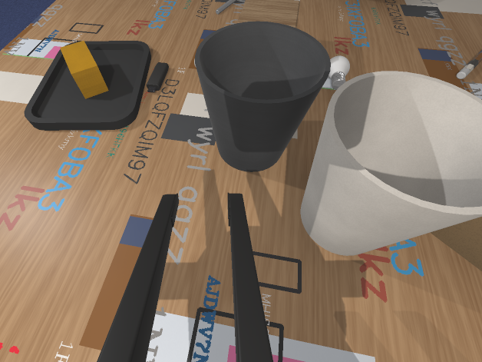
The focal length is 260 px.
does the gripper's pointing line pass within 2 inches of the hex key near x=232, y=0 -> no
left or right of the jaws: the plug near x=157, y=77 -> left
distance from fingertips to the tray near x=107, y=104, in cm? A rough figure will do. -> 20 centimeters
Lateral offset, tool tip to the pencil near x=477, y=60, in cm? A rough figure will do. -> 31 centimeters to the right
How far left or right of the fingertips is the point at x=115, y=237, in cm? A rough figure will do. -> 7 centimeters to the left
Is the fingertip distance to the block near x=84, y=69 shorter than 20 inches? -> yes
